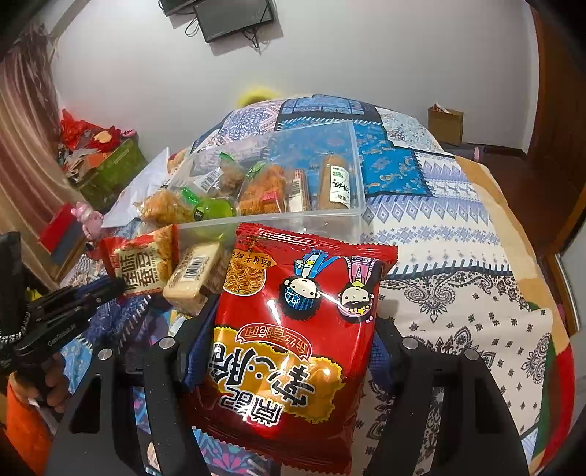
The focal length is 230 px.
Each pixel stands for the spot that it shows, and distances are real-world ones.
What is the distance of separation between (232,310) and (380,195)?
9.03 inches

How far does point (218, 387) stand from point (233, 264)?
0.06 meters

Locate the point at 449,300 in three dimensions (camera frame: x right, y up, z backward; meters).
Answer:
(0.133, -0.047, -0.145)

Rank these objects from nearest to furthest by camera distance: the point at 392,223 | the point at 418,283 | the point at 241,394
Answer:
the point at 241,394 → the point at 418,283 → the point at 392,223

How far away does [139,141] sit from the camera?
52.85 inches

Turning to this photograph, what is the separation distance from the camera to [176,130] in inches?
51.32

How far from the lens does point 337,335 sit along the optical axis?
0.08 metres

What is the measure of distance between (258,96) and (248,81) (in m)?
0.12

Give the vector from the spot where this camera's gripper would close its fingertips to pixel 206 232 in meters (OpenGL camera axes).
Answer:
(-0.082, 0.047, -0.092)

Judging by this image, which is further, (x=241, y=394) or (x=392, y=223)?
(x=392, y=223)

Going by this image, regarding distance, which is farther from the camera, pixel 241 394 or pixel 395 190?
pixel 395 190

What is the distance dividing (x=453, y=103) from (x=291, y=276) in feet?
5.32

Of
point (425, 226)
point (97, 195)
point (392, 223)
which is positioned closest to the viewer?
point (425, 226)

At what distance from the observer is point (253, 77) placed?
1.04m

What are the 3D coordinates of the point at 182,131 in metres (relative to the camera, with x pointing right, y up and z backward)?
(-0.719, 0.766, -1.312)

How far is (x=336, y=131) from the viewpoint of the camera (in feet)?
0.85

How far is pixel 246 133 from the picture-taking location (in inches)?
17.95

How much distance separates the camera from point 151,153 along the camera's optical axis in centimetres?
143.6

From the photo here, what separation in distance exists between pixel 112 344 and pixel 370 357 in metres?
0.30

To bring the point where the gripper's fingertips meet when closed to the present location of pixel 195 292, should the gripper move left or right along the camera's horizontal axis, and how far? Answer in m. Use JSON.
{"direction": "left", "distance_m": 0.083}

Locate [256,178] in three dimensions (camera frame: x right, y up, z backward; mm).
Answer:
(-36, 76, -260)

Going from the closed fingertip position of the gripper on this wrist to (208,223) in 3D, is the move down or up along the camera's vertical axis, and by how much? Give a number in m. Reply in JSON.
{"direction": "up", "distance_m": 0.055}

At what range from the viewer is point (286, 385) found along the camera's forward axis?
7.2cm

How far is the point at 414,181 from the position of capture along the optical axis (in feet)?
0.85

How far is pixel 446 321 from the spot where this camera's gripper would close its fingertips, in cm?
12.0

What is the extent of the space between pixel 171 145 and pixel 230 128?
4.096 ft
